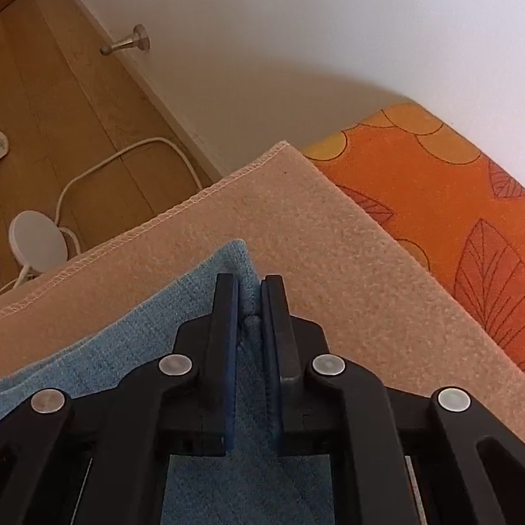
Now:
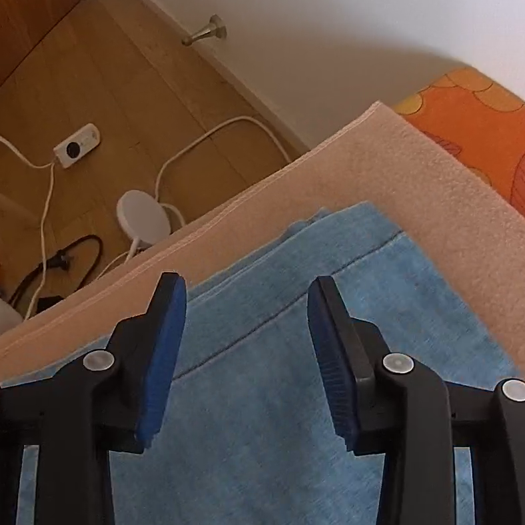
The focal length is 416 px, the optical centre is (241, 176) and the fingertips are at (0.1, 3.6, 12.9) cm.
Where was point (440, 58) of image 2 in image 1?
[382, 92]
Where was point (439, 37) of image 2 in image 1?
[390, 72]
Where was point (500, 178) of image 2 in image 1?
[442, 257]
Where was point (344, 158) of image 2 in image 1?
[225, 215]
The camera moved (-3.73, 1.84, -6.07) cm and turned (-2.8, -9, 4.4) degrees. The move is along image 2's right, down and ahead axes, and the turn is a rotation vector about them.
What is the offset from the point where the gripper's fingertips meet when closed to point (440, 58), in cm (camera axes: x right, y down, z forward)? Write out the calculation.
Match in image 1: (382, 92)
Lens distortion: too large to triangulate
Depth: about 29.3 cm
Right of the camera: about 15.7 cm
Down from the camera: about -9.3 cm
Offset = (right, down, depth) - fingertips = (15.7, -9.3, 29.3) - (0.1, 3.6, 12.9) = (15.6, -12.9, 16.4) cm
Between the fingers? no
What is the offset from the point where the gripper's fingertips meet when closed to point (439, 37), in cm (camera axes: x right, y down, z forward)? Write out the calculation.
Match in image 1: (390, 72)
Lens distortion: too large to triangulate
Depth: about 28.0 cm
Right of the camera: about 15.2 cm
Down from the camera: about -10.6 cm
Offset = (right, down, depth) - fingertips = (15.2, -10.6, 28.0) - (0.1, 3.6, 12.9) = (15.1, -14.2, 15.1) cm
Between the fingers? no
